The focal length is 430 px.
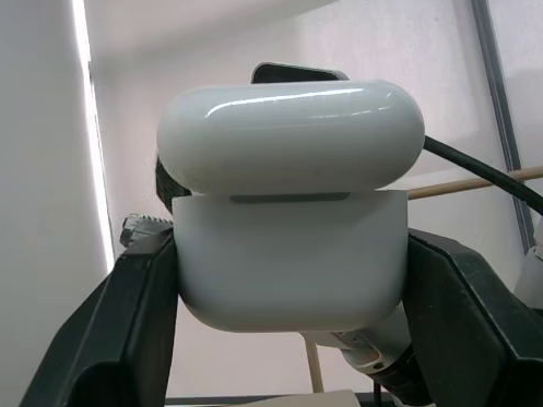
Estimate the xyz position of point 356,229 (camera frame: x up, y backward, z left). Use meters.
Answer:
(-0.005, -0.088, -0.017)

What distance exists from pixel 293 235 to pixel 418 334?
3.2 cm

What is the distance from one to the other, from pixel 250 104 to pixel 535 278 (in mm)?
246

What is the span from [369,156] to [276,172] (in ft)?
0.055

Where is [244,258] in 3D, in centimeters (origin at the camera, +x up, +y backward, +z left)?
(-1.1, -8.8, 0.6)

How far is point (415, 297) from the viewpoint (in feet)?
0.294

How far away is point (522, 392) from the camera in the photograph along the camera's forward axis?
63 mm

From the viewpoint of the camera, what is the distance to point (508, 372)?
0.061 meters

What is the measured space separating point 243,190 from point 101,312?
0.034 metres

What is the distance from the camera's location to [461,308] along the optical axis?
70mm

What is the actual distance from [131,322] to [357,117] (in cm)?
5.1

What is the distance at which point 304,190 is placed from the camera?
8.4 cm

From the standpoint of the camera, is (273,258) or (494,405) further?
(273,258)

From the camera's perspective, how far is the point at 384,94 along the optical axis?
0.257 ft

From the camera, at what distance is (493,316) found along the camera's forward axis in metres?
0.064

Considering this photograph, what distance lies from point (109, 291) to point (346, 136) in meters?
0.048

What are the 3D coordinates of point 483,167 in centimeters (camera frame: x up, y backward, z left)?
(1.7, -21.5, -10.3)

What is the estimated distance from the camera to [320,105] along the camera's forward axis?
77 millimetres

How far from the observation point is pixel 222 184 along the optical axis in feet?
0.265
